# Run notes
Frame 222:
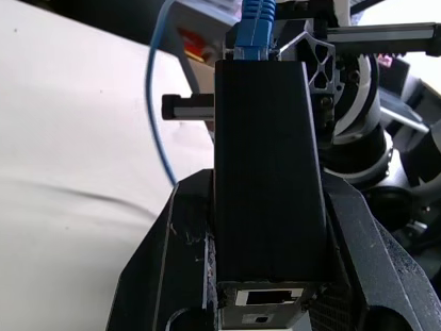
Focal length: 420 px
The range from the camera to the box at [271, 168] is 0.080 metres.
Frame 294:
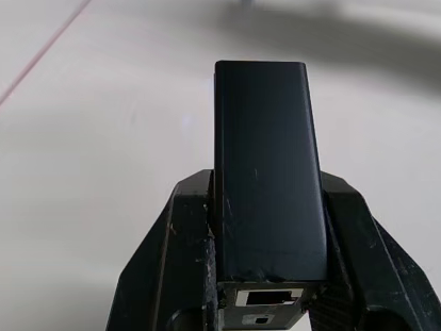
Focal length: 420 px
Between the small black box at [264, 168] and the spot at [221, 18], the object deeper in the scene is the spot at [221, 18].
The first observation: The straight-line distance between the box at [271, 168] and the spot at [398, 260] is 0.027 metres.
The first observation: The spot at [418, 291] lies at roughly 0.063 metres from the camera.
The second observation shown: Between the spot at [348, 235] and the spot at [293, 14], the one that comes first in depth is the spot at [348, 235].
